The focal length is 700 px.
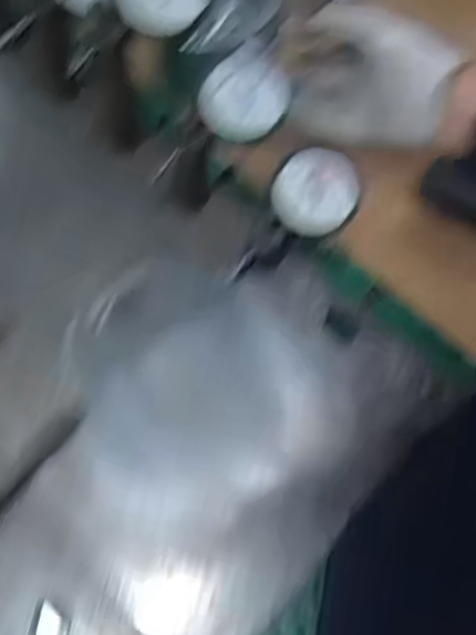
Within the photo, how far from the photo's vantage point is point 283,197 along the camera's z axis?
1.387ft

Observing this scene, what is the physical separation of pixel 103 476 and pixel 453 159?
314mm

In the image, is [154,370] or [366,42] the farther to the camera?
[366,42]

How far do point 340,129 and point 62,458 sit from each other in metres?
0.349

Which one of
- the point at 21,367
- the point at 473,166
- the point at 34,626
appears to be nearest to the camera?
the point at 34,626

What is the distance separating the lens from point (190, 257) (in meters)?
0.444

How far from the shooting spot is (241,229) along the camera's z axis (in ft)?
1.524

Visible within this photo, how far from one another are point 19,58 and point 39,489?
1.061 feet

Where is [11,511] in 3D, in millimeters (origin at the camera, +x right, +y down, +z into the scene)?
(-126, 108, 390)

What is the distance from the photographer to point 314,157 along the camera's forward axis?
424 millimetres

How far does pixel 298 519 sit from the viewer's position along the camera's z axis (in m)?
0.422

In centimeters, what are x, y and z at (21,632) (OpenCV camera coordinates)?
(-11.5, 16.5, 37.6)

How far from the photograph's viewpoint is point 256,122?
404 mm

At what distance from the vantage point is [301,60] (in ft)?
1.948

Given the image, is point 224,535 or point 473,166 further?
point 473,166

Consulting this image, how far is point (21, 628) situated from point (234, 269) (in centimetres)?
23.0

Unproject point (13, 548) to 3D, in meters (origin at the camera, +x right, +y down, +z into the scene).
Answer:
(-0.123, 0.126, 0.386)

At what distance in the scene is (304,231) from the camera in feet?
1.370

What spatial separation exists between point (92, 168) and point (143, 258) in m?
0.077

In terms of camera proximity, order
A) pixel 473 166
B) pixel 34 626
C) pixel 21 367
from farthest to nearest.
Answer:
pixel 473 166
pixel 21 367
pixel 34 626

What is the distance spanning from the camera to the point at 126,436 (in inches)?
16.41

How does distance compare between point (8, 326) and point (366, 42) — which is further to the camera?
point (366, 42)

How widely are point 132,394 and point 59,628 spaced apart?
0.424ft
